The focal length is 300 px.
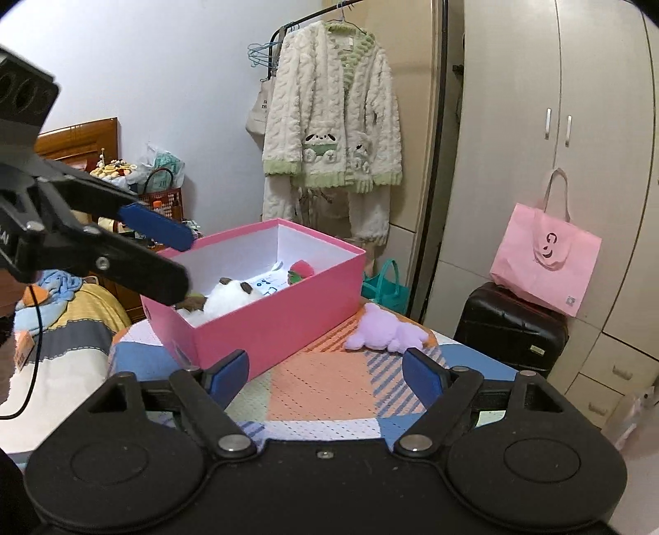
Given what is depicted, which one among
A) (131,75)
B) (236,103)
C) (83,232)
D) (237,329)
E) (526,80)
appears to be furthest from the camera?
(236,103)

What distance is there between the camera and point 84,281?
911 millimetres

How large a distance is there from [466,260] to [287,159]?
27.82 inches

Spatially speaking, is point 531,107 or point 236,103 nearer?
point 531,107

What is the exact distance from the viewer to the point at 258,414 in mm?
311

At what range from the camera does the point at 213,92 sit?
3.900 ft

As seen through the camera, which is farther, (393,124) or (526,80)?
(393,124)

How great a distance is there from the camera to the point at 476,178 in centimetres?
89.9

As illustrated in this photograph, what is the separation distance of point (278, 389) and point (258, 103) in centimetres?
142.5

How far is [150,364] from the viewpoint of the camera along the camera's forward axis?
0.35 metres

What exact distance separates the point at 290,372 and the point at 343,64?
1025mm

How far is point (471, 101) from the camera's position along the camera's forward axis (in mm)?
805

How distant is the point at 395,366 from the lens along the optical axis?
0.39 meters

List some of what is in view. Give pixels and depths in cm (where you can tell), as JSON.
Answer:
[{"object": "bed", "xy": [62, 329], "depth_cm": 67.7}, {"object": "red strawberry plush", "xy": [301, 270]}, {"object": "patchwork cloth", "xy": [325, 391], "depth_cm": 34.8}, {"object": "pink box", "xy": [284, 317], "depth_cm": 35.5}, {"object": "lilac plush", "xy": [387, 329], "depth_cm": 40.9}, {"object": "white plush", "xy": [231, 294], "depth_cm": 36.0}]

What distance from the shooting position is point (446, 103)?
1.03 meters

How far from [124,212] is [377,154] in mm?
1078

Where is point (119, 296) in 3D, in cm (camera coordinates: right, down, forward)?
(-77.3, 3.6, 97.6)

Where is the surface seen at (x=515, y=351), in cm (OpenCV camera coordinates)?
(55.4, 18.9, 75.5)
